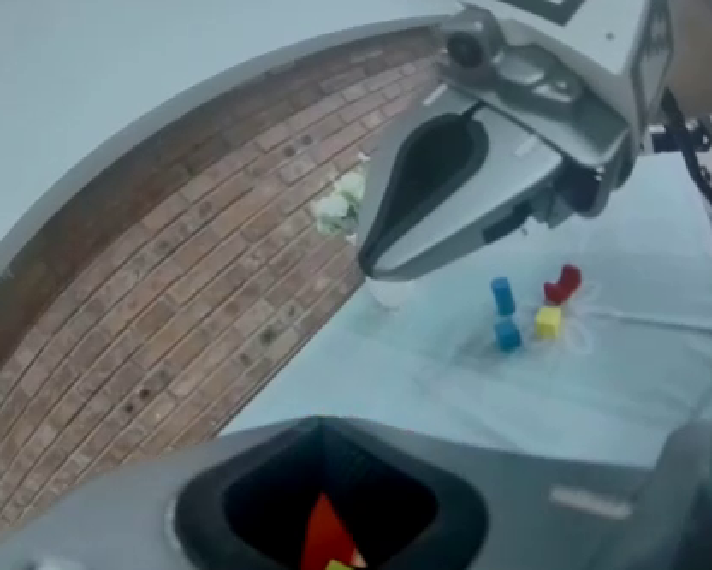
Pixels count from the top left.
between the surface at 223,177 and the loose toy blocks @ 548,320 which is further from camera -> Probably the surface at 223,177.
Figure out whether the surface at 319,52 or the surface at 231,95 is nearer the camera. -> The surface at 231,95 is in front.
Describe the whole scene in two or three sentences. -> A grey robot gripper hangs over a table with a pale blue covering, where a few small blue, red and yellow pieces lie together. Some white flowers stand near the table's edge, with a brick surface beyond. Part of another dark and grey gripper fills the bottom of the view.
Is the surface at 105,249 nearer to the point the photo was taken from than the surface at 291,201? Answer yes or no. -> yes
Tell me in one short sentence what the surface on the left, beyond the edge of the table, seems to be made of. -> It seems to be made of reddish-brown bricks.
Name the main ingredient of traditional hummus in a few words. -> Chickpeas
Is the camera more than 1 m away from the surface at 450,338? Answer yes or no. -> no
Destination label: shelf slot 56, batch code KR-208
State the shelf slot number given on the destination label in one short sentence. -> The shelf slot number is 56.
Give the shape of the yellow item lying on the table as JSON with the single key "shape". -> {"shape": "cube"}
